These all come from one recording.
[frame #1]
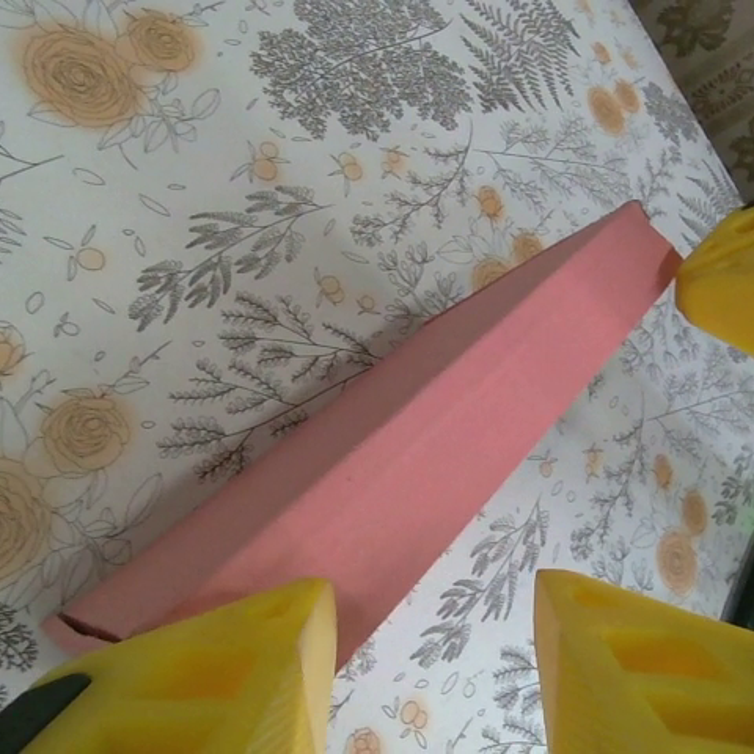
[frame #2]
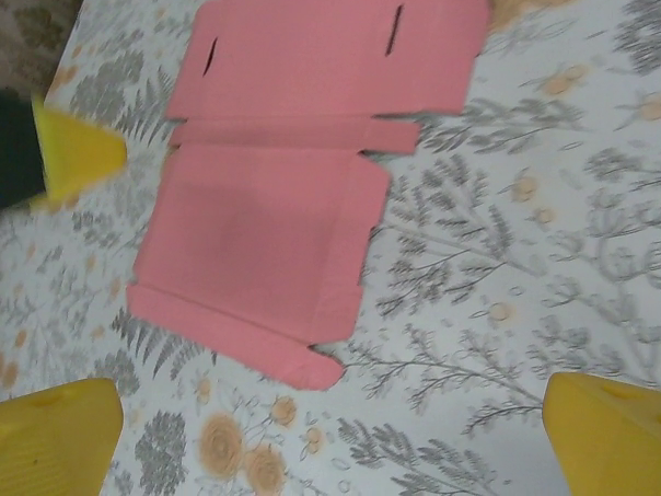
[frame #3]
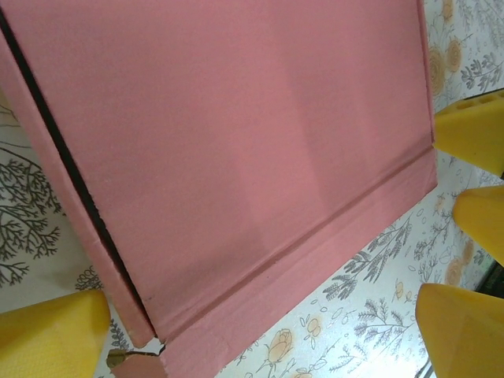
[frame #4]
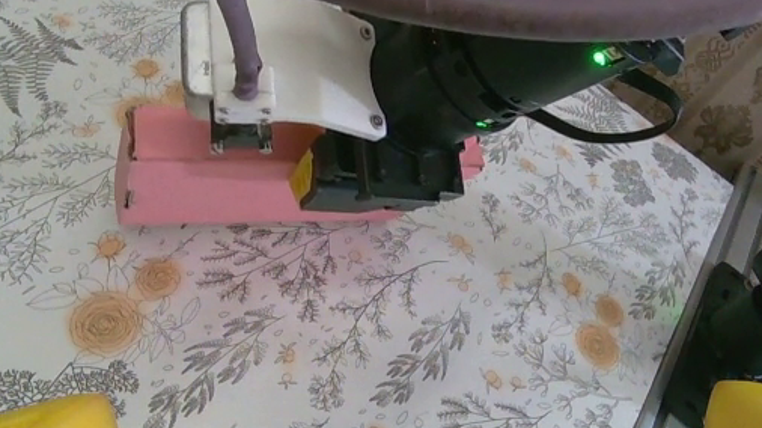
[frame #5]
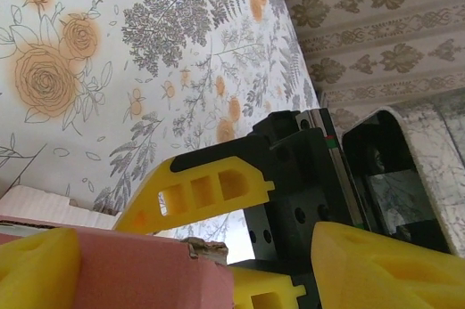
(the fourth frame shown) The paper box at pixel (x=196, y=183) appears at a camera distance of 32.1 centimetres.
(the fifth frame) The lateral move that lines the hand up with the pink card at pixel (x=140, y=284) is 1.4 centimetres to the left.
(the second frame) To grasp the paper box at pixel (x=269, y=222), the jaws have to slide left.
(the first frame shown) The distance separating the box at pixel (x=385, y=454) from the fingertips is 4.4 centimetres.
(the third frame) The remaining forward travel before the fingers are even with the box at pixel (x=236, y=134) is 3.5 centimetres.
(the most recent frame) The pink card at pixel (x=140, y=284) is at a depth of 8.8 centimetres.
